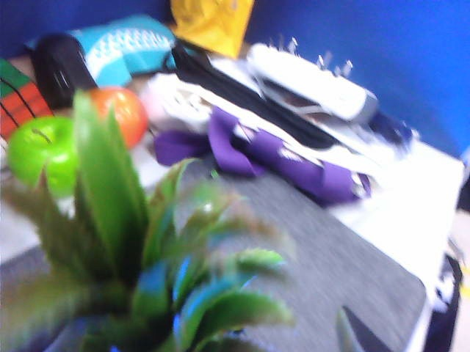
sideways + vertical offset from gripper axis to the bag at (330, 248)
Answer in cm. Right: 9.7 cm / down: 14.7 cm.
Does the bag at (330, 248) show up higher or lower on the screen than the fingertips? Higher.
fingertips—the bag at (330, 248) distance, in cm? 26.3 cm.
